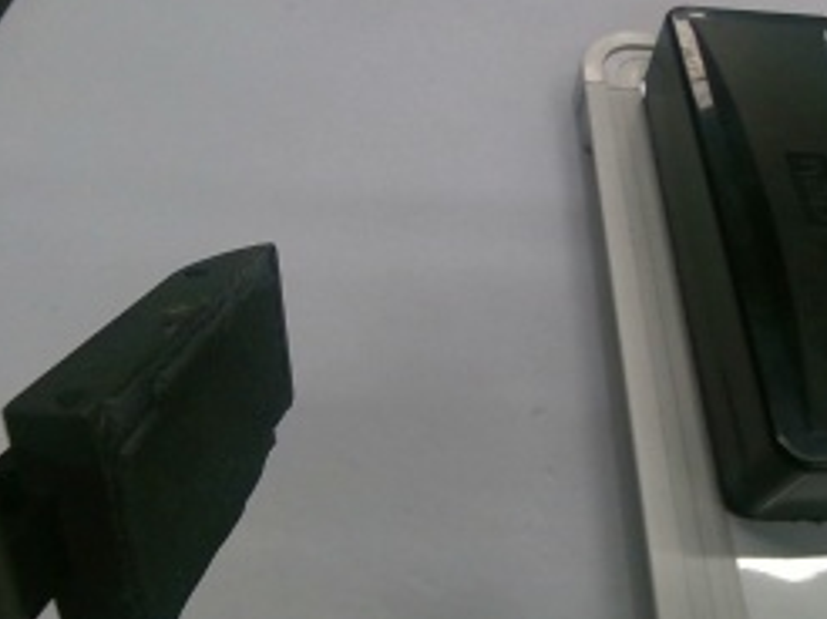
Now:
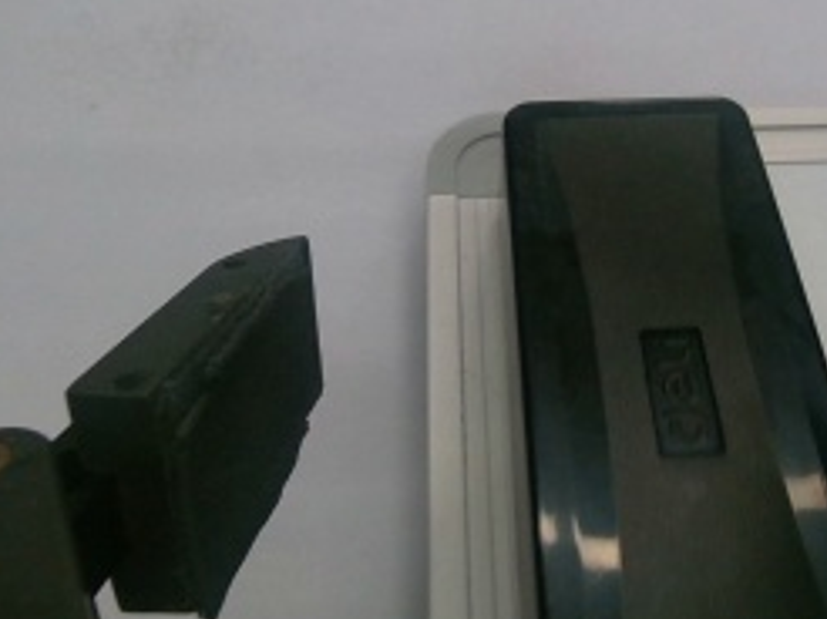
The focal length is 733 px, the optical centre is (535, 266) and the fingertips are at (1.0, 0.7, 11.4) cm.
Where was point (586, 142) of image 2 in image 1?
[728, 37]
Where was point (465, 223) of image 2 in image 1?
[616, 105]
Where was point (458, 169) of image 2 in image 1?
[605, 69]
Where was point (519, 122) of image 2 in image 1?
[676, 20]
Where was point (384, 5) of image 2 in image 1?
out of view
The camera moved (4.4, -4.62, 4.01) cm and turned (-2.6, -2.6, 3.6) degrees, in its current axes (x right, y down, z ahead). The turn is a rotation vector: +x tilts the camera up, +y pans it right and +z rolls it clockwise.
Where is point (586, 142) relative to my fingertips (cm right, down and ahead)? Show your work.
In image 1: (728, 37)
Lens distortion: small
With the camera's turn undone = (728, 37) rotated by (2.6, 2.6, -3.6) degrees = (751, -16)
Parallax in x = 751 − 586 = 165 px
Pixels from centre = 751 − 535 = 216 px
Depth = (focal length × move right − pixels from centre × move ahead) / parallax = (733 × 4.4 − 216 × 4.01) / 165 = (3225.2 − 866.16) / 165 = 2359.04 / 165 = 14.3 cm
Right of the camera = (x − centre x) × depth / focal length = (586 − 535) × 14.3 / 733 = 1.0 cm
Down from the camera = (y − centre y) × depth / focal length = (142 − 266) × 14.3 / 733 = -2.4 cm
Offset = (right, down, depth) − fingertips = (1.0, -2.4, 14.3) − (1.0, 0.7, 11.4) = (0.0, -3.1, 2.9) cm
Is that point where the fingertips would close? no
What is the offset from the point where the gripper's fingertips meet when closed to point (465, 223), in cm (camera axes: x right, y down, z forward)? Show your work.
In image 1: (616, 105)
Lens distortion: small
With the camera's turn undone = (616, 105) rotated by (2.6, 2.6, -3.6) degrees = (639, 63)
Parallax in x = 639 − 465 = 174 px
Pixels from centre = 639 − 535 = 104 px
Depth = (focal length × move right − pixels from centre × move ahead) / parallax = (733 × 4.4 − 104 × 4.01) / 174 = (3225.2 − 417.04) / 174 = 2808.16 / 174 = 16.1 cm
Right of the camera = (x − centre x) × depth / focal length = (465 − 535) × 16.1 / 733 = -1.5 cm
Down from the camera = (y − centre y) × depth / focal length = (223 − 266) × 16.1 / 733 = -0.9 cm
Offset = (right, down, depth) − fingertips = (-1.5, -0.9, 16.1) − (1.0, 0.7, 11.4) = (-2.5, -1.6, 4.7) cm
Is that point where the fingertips would close? no
